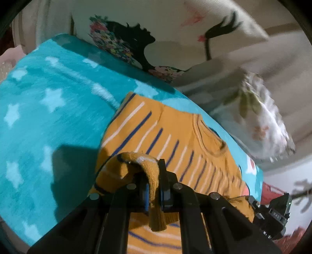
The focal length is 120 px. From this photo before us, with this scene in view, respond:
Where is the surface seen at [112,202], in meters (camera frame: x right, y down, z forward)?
(-0.027, 0.045, 0.063)

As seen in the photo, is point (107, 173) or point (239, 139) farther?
point (239, 139)

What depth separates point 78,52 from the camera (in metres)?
0.206

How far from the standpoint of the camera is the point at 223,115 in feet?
1.081

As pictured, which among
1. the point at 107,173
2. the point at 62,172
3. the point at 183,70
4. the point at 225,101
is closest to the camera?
the point at 107,173

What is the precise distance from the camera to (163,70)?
0.809 feet

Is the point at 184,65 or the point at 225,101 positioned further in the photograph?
the point at 225,101

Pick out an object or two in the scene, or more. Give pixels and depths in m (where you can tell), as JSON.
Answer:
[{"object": "small mustard-yellow knit sweater", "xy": [175, 141], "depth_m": 0.227}, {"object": "turquoise blanket", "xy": [48, 117]}, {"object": "floral pillow", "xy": [259, 117]}]

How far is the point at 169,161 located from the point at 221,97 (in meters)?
0.252

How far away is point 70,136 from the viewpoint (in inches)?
6.27

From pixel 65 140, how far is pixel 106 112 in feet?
0.285

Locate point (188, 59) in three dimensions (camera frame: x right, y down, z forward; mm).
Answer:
(64, -135, 196)

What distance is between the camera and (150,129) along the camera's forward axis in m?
0.206

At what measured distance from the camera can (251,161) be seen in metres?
0.409

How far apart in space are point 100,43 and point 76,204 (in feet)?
1.044

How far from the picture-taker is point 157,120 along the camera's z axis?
0.724 feet

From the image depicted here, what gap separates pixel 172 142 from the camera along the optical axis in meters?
0.221

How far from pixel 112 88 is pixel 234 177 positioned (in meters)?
0.405
